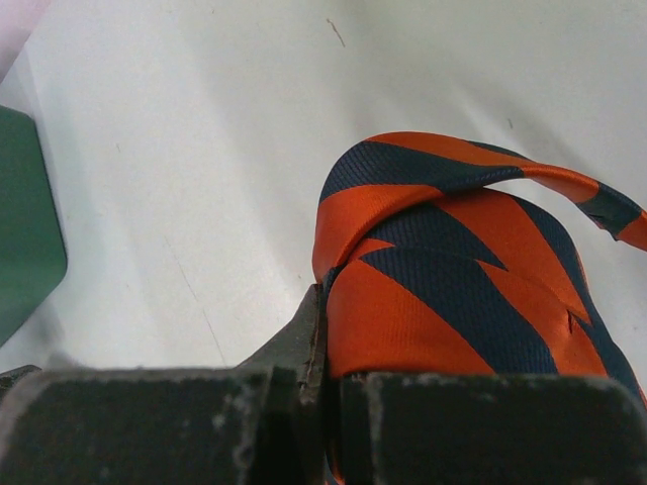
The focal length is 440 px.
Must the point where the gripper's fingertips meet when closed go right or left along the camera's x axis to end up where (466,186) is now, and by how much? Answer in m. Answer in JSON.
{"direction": "right", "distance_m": 0.031}

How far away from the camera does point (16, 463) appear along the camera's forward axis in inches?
1.24

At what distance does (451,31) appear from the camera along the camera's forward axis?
0.23 m

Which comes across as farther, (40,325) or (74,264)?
(40,325)

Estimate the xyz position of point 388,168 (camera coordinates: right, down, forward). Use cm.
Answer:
(1.7, -1.9, 11.3)

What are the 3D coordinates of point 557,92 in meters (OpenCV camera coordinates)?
(0.109, -0.070, 0.198)

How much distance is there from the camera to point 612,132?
185mm

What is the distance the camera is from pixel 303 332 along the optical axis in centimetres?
10.1

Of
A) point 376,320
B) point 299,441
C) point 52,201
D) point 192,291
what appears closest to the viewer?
point 299,441

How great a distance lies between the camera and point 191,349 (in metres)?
0.33

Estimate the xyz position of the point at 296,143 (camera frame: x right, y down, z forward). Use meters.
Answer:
(-0.017, -0.064, 0.284)

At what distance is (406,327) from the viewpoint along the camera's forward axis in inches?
3.16

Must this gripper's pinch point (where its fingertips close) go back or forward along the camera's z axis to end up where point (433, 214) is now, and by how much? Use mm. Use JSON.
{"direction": "back", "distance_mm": 50}

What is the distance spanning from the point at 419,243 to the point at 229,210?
9.40 inches

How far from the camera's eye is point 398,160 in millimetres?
114

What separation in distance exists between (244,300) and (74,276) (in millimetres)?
231

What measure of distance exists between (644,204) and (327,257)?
149mm

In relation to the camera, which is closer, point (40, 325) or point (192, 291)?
point (192, 291)

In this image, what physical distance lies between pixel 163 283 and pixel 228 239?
8.1 cm

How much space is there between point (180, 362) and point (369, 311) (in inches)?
11.41

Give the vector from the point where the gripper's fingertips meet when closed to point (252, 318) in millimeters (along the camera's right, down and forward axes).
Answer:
(-52, 34, 149)

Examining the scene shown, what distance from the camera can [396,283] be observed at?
87 millimetres

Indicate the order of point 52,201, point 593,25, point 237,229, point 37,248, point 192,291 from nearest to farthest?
point 593,25, point 237,229, point 192,291, point 37,248, point 52,201

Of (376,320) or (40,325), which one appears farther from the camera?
(40,325)

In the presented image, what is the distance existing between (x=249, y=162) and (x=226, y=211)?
0.04 meters

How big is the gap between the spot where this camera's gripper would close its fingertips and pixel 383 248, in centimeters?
5.8

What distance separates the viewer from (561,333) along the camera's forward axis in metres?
0.09
